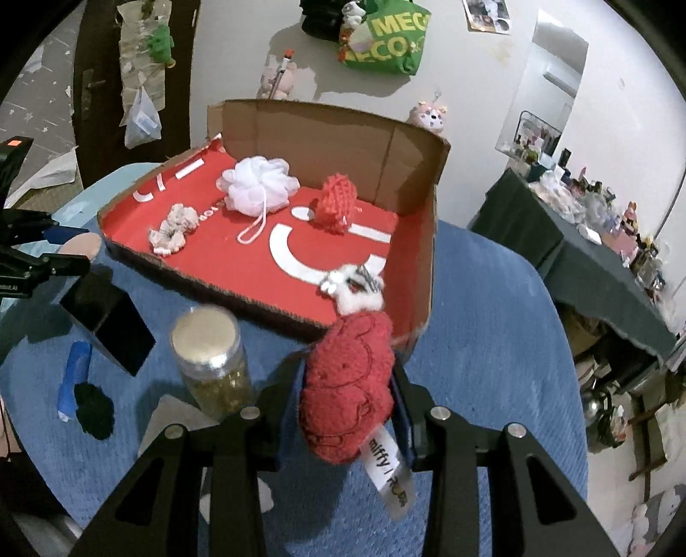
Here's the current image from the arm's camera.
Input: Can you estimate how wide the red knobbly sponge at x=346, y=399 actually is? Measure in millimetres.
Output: 35 millimetres wide.
